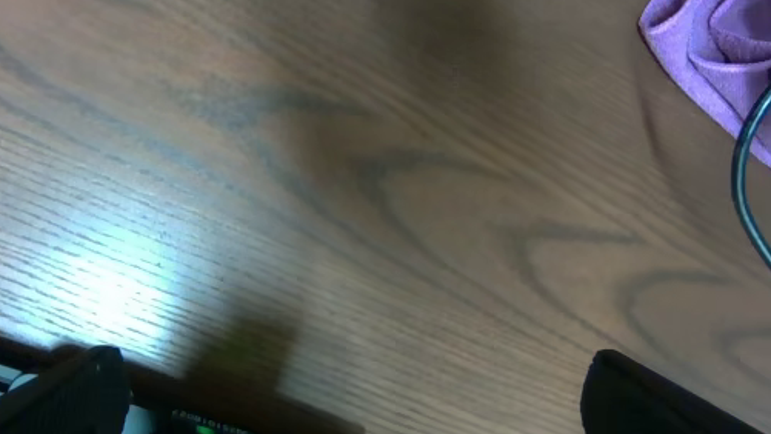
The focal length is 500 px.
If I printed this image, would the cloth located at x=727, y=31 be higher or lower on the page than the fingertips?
In the image, the cloth located at x=727, y=31 appears higher than the fingertips.

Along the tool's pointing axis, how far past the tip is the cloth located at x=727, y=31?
Around 0.287 meters to go.

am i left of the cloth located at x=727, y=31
yes

